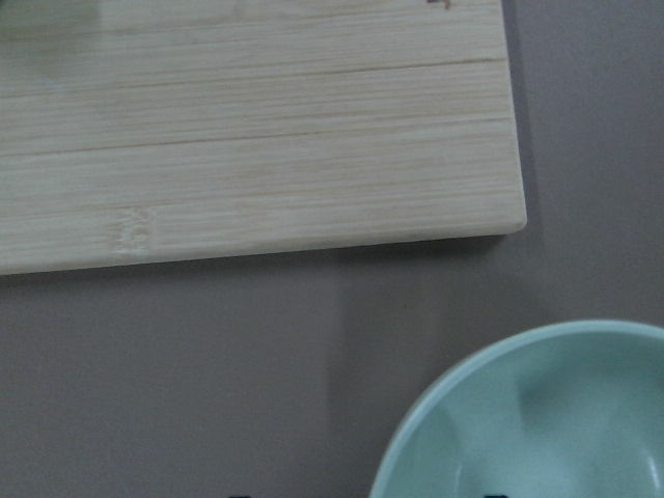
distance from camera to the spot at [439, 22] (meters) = 0.182
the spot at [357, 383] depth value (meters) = 0.185
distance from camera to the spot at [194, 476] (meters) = 0.182
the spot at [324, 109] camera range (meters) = 0.179
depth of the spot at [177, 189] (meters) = 0.177
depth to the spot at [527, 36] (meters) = 0.197
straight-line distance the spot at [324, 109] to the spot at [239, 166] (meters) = 0.038
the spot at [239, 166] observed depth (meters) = 0.177
